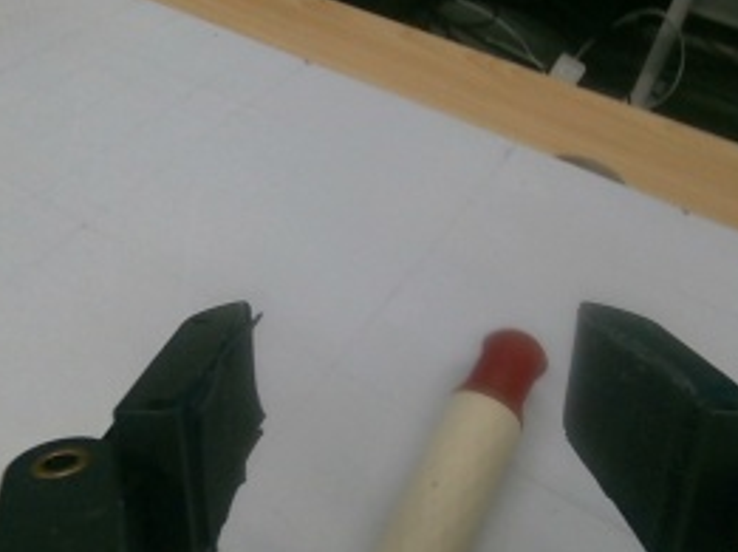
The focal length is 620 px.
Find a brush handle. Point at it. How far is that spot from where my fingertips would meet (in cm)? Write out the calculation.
Where the fingertips would meet: at (412, 366), depth: about 11.2 cm
Brush handle: at (445, 502), depth: about 16.0 cm
Forward = object depth - fingertip depth = 16.0 - 11.2 = 4.8 cm
Right of the fingertips: about 1.2 cm
Down from the fingertips: about 3.8 cm
Distance = sqrt(forward^2 + right^2 + down^2) = sqrt(4.8^2 + 1.2^2 + 3.8^2) = 6.2 cm
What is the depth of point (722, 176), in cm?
30.7
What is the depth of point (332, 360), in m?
0.211
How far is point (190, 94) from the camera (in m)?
0.302
